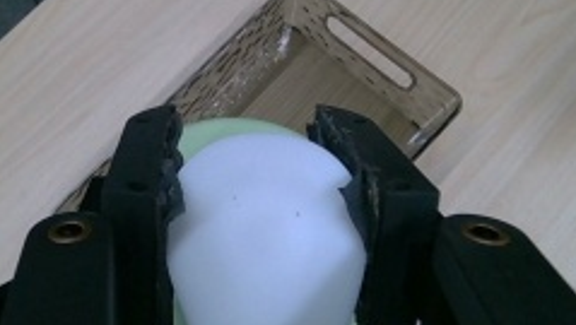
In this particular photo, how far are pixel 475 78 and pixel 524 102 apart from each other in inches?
1.67

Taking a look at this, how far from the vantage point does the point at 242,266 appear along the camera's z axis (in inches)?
3.25

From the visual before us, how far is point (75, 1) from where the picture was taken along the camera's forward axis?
1.533ft

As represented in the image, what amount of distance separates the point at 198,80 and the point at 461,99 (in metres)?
0.185

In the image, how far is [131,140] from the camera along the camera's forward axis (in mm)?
94

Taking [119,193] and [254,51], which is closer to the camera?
[119,193]

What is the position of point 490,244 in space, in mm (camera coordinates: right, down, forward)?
(27, 11, 78)

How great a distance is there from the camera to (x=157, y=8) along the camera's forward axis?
470 millimetres

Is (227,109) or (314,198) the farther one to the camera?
(227,109)

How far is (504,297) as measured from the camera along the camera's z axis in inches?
2.63

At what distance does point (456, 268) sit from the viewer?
0.073 m

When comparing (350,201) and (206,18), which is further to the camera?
(206,18)

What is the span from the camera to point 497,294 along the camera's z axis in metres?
0.067

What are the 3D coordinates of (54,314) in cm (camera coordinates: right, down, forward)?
(-2.6, 1.7, 5.6)

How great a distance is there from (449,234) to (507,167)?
0.406 m

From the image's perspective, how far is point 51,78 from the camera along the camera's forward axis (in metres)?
0.447

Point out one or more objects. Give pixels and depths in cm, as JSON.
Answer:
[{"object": "white cap", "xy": [268, 251], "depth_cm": 8.3}]

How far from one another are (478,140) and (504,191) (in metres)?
0.044
